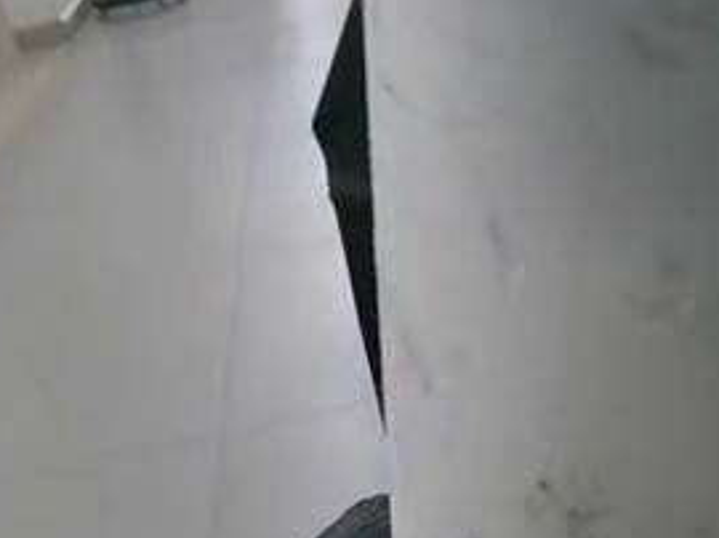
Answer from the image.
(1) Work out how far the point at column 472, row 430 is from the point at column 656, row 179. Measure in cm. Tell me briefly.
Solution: Somewhere around 1.5 centimetres.
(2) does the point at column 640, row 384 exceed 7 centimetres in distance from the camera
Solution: No
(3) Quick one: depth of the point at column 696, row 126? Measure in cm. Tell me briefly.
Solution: It's 5.0 centimetres away.
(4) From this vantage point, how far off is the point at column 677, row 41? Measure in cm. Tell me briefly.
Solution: Roughly 5.0 centimetres.
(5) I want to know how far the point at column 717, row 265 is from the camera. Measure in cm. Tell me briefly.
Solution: It's roughly 5.0 centimetres from the lens.
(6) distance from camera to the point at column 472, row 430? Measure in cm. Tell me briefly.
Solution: I'd say 5.3 centimetres.
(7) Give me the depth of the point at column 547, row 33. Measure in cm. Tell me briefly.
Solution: Close to 5.2 centimetres.
